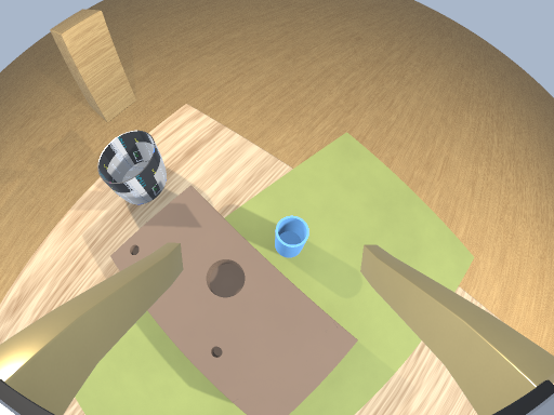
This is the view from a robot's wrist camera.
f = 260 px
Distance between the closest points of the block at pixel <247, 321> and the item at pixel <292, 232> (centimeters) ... 2
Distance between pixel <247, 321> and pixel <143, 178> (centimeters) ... 17
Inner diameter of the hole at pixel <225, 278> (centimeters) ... 3
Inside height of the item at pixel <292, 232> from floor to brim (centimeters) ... 3
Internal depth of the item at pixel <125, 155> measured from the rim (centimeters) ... 5
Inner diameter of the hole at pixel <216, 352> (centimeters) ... 1
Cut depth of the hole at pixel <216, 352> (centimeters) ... 1
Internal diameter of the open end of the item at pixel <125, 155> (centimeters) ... 7
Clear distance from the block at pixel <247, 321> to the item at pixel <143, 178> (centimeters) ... 4
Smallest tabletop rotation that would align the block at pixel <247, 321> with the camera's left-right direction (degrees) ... 43
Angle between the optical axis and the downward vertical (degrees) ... 26
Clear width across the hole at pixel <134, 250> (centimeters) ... 1
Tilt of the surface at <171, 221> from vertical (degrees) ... 90
